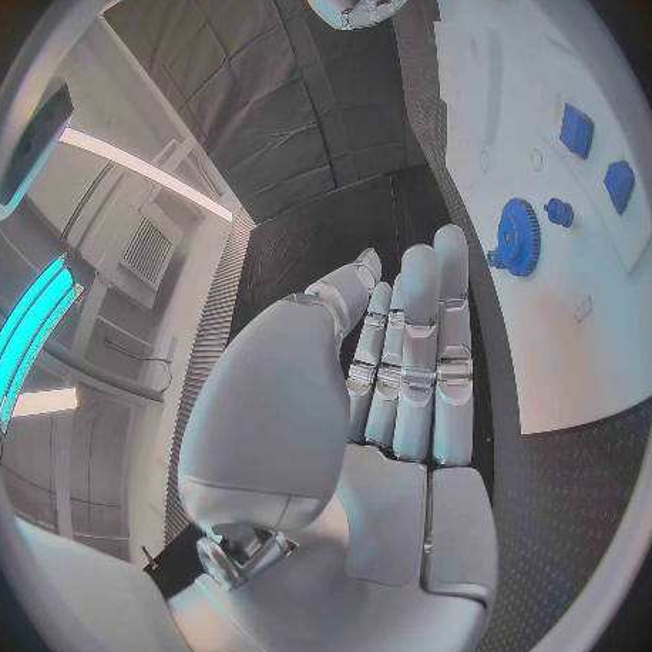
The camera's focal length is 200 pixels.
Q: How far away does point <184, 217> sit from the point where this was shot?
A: It's roughly 180.7 cm from the lens.
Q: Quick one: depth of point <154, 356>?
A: I'd say 147.4 cm.
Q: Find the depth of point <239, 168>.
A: Close to 104.0 cm.
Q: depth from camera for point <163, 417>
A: Somewhere near 120.3 cm.
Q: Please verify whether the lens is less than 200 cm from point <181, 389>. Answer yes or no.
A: Yes.
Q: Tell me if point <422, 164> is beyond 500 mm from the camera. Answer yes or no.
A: Yes.
